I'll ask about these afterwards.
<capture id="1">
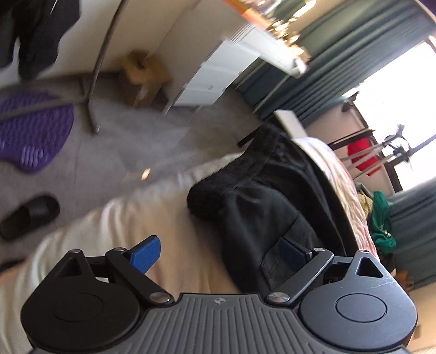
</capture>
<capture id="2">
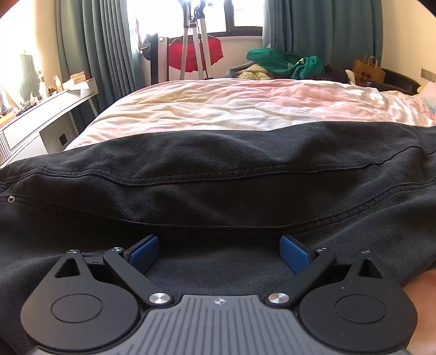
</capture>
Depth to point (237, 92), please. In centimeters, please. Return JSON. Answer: {"result_cm": 50.5}
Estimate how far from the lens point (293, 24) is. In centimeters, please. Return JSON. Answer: {"result_cm": 116.7}
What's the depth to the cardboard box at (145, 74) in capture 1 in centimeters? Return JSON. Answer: {"result_cm": 98.5}
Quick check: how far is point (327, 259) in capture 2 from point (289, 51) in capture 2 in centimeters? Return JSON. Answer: {"result_cm": 179.7}
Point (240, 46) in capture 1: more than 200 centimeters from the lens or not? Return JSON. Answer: {"result": false}
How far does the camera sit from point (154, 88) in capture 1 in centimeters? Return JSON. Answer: {"result_cm": 103.0}
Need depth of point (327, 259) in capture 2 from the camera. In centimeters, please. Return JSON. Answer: {"result_cm": 8.5}
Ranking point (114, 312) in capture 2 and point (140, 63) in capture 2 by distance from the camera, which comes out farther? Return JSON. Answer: {"result": "point (140, 63) in capture 2"}
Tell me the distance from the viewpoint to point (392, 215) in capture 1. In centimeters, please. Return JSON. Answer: {"result_cm": 146.8}
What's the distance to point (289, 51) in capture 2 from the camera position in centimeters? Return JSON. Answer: {"result_cm": 133.4}
